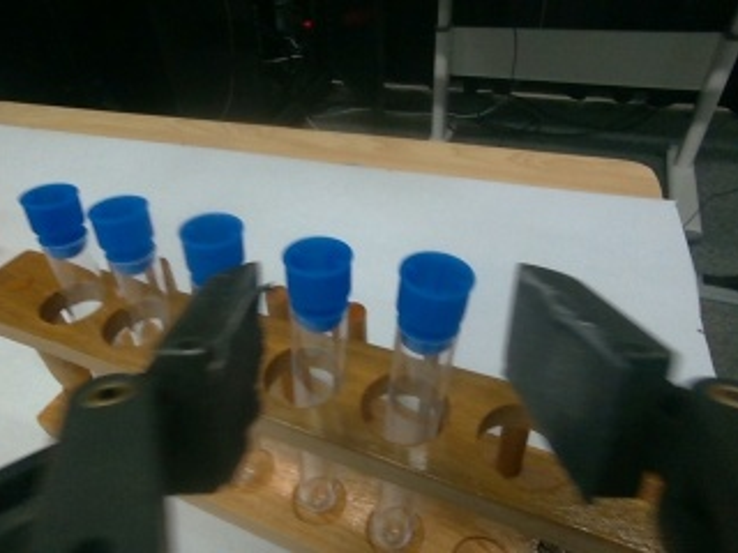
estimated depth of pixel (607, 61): 4.9 feet
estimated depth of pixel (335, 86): 7.2 feet
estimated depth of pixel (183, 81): 4.9 feet
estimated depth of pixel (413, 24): 6.4 feet
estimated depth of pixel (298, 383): 0.4 feet
